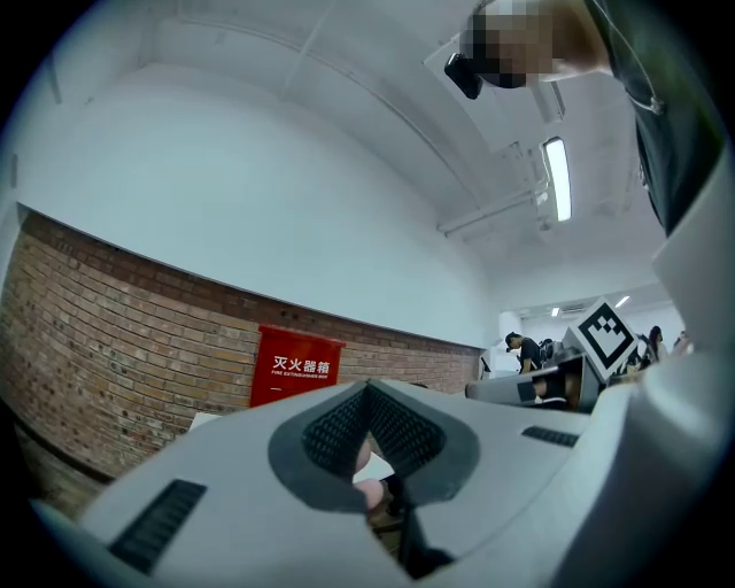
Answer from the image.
Q1. Which is the closer of the two, point (x=265, y=264) or point (x=443, y=144)?
A1. point (x=265, y=264)

Q2. Tell me if point (x=299, y=302) is farther away than point (x=438, y=277). Write 1 for yes and 0 for no.
A2. 0

Q3. how far away is point (x=487, y=286) from the camera in this shot
Give it in cm. Write numbers in words.
A3. three hundred twelve centimetres

Q4. Would point (x=446, y=206) be farther from the viewpoint than point (x=479, y=358)? Write 1 for yes and 0 for no.
A4. 0

Q5. What's the length of the vector from point (x=438, y=277) to point (x=265, y=264), in cm? Write numbers in words.
A5. one hundred sixty-nine centimetres

Q6. I'm wondering how far point (x=443, y=144) is from point (x=479, y=358). Give it in cm. Write numbers in words.
A6. three hundred thirty-three centimetres

Q7. Point (x=487, y=286) from point (x=299, y=302), distance, in cm? Write numbers in words.
A7. three hundred fifty-eight centimetres

